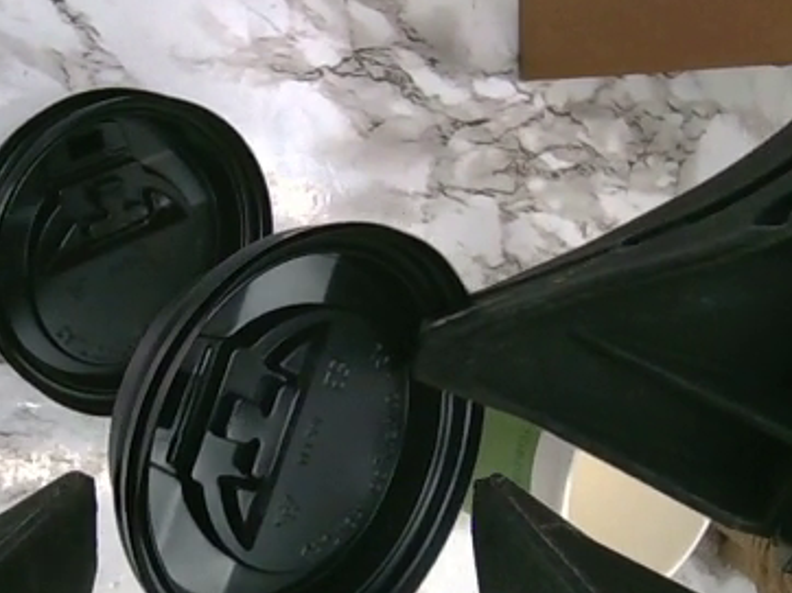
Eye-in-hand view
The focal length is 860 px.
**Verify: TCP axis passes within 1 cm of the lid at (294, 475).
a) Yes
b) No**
b

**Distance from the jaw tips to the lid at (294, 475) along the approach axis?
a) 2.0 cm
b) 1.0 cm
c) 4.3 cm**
a

